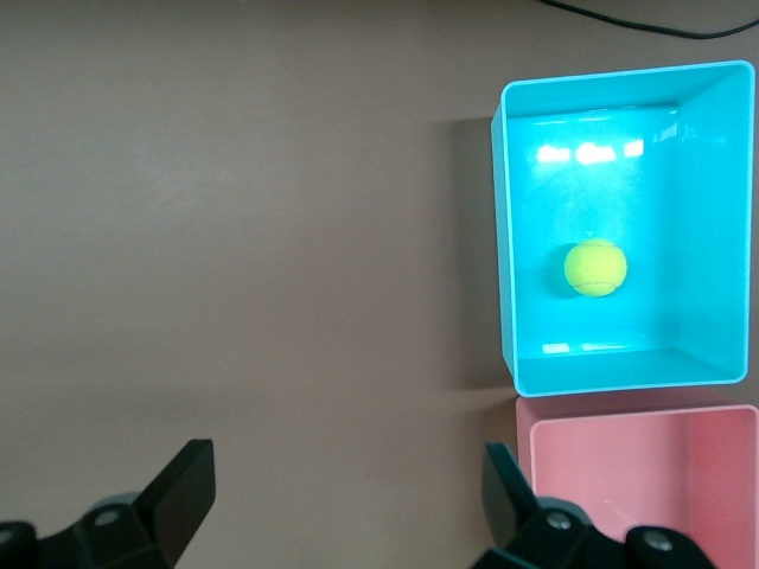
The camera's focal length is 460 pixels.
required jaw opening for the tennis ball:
6.5cm.
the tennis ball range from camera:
50.9cm.
